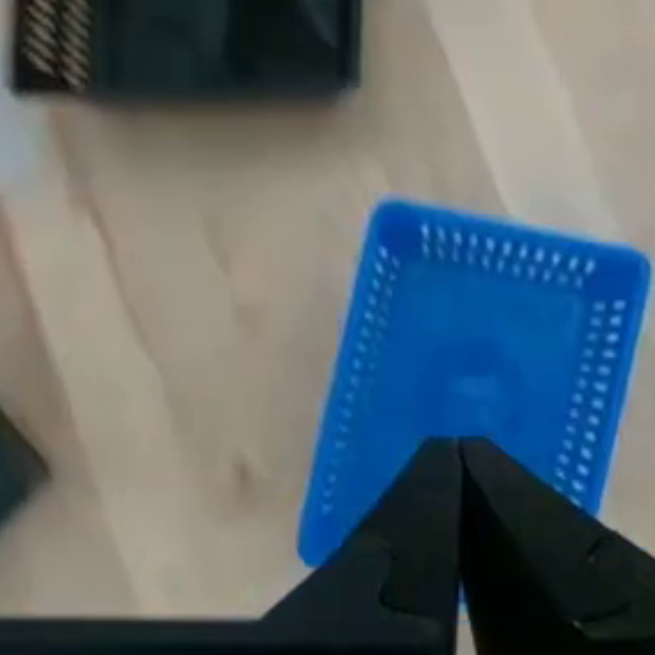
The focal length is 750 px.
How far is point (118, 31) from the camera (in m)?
0.369
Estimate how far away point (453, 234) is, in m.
0.318
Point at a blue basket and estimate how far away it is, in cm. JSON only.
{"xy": [499, 307], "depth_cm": 34.8}
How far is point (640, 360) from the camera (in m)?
0.342
